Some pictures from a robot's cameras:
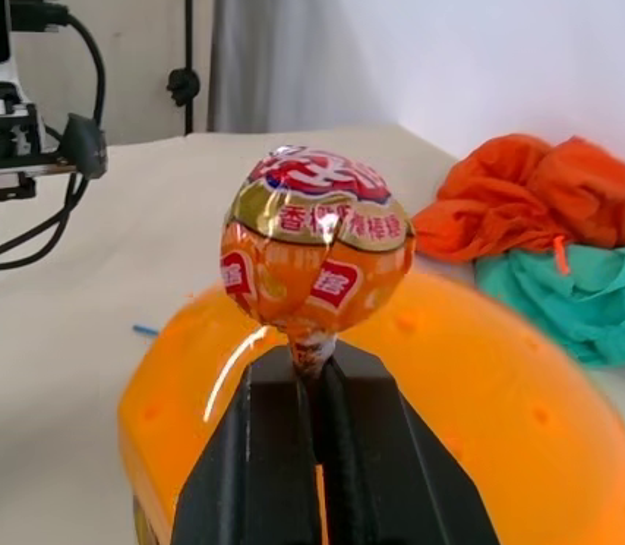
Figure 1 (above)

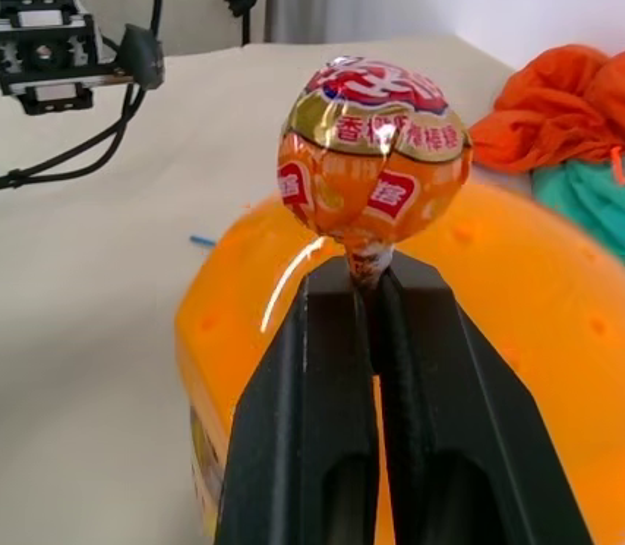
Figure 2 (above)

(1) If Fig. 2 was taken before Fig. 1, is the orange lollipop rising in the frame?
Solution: No
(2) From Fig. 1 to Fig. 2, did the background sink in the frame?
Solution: No
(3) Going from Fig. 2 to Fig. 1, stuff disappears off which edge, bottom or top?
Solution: Bottom
